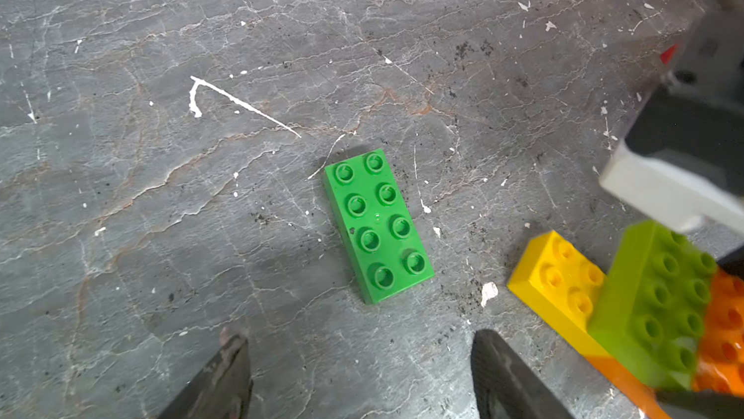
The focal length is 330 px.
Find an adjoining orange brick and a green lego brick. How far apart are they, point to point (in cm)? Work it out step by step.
Adjoining orange brick: pixel (737, 353), depth ≈ 14.0 cm
Green lego brick: pixel (373, 221), depth ≈ 15.7 cm
Offset across the image ≈ 16.0 cm
Depth offset = 15.7 - 14.0 = 1.7 cm
Straight-line distance = √(offset across the image² + depth offset²) = √(16.0² + 1.7²) = 16.1 cm
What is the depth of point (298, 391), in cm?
14.4
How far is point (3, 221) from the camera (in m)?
0.148
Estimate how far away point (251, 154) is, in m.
0.179
